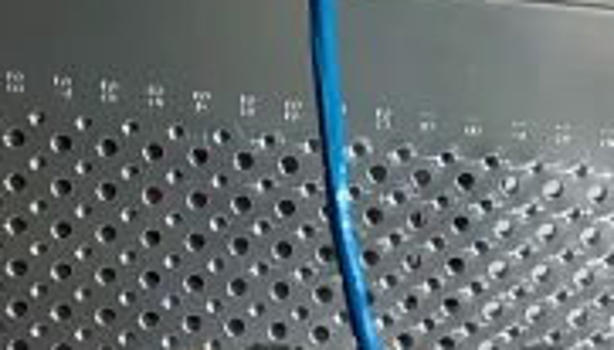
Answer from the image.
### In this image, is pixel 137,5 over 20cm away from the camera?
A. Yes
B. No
A

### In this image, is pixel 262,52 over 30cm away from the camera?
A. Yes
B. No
A

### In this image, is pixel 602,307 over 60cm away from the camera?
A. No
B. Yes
A

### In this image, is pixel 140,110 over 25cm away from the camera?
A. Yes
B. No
A

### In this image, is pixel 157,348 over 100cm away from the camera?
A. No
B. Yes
A

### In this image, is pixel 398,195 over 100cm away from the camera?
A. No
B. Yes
A

